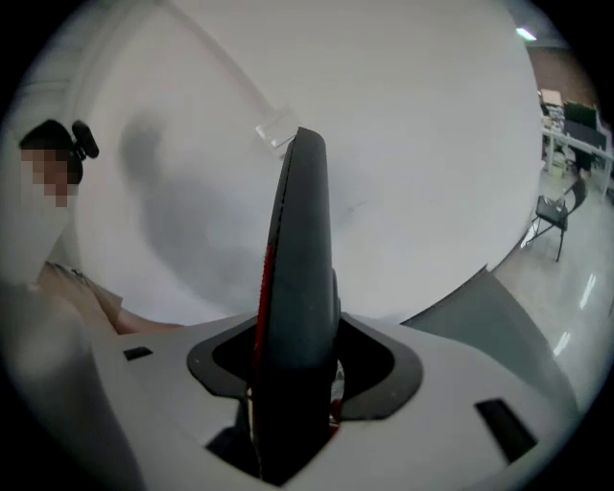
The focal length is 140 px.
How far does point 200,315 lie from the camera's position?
2.152 ft

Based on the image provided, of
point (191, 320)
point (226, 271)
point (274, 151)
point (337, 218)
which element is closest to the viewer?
point (274, 151)

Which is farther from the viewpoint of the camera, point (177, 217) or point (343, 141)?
point (177, 217)

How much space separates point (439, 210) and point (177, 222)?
36.81 inches

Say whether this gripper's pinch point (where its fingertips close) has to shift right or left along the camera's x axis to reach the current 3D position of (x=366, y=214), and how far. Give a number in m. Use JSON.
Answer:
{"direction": "right", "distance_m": 0.192}

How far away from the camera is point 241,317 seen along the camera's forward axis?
3.51 inches

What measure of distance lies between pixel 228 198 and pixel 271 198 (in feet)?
0.398

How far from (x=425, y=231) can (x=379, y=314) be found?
1.774ft

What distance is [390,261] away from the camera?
0.535 m

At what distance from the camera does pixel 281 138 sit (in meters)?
0.266

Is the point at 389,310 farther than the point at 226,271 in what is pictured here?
Yes

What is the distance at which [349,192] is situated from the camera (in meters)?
0.382

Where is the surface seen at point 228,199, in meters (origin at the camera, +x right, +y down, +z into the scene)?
(-0.218, -0.124, 0.368)

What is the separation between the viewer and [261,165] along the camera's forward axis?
329 mm

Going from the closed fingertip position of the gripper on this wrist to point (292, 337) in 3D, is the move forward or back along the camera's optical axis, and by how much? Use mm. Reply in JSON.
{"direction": "back", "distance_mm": 34}

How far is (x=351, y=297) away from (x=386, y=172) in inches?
20.91

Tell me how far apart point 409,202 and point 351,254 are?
0.863 ft

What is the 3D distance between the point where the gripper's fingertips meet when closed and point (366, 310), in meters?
0.747

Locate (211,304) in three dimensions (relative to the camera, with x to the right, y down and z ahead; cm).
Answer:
(-46.3, 29.5, 60.1)

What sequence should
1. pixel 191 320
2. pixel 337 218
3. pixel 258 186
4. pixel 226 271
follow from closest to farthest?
pixel 258 186
pixel 337 218
pixel 226 271
pixel 191 320

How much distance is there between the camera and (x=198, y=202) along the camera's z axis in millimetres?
360

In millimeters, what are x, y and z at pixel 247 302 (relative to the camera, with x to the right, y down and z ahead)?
(-269, 264, 599)

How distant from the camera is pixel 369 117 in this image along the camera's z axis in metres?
0.275

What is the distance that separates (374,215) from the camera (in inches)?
16.71

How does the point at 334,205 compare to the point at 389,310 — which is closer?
the point at 334,205

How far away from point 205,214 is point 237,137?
0.781 ft

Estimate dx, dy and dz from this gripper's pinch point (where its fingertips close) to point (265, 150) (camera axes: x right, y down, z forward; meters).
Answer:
(-0.094, -0.282, 0.203)
